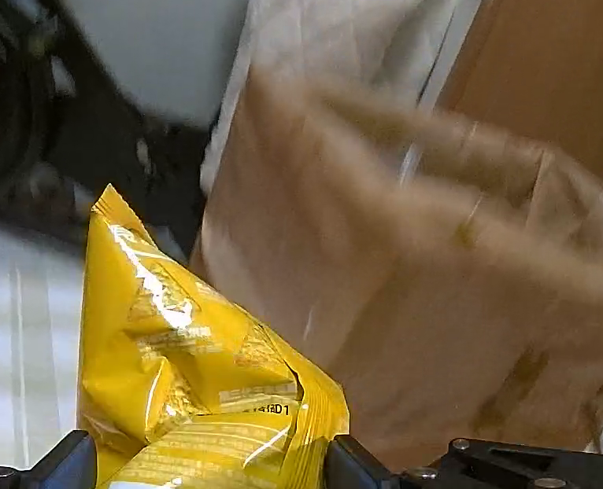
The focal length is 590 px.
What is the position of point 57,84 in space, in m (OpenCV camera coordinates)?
(-0.488, -0.340, 1.097)

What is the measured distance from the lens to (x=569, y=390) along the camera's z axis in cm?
31.5

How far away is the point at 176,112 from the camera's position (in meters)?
1.35

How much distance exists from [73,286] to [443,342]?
310 millimetres

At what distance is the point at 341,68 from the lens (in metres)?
0.82

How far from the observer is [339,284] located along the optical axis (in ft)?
0.80

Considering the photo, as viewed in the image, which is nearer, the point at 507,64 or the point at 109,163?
the point at 507,64

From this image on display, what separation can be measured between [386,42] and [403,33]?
42 mm

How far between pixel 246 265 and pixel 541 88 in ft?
1.82

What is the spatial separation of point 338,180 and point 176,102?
1181 millimetres

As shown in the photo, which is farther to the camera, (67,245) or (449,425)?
(67,245)

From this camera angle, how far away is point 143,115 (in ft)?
3.56

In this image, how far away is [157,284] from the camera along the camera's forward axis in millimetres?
142

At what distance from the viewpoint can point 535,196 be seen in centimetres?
49.2

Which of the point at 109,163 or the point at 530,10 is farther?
the point at 109,163

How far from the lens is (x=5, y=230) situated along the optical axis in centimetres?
128.3

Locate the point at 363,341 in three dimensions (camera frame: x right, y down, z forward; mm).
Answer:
(26, 40, 239)

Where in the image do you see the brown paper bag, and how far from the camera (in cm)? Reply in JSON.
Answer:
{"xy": [442, 278], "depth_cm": 22.7}
